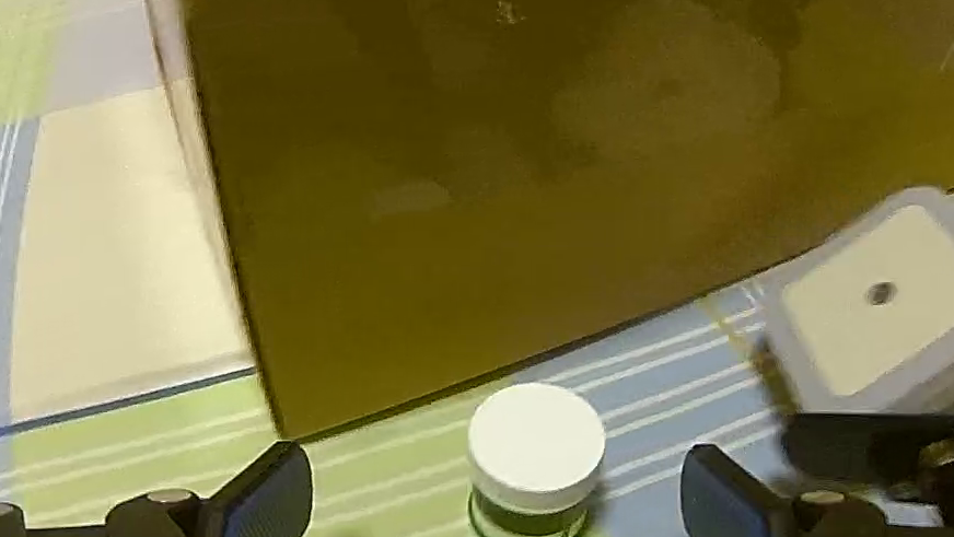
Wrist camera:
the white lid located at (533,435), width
1.2 in
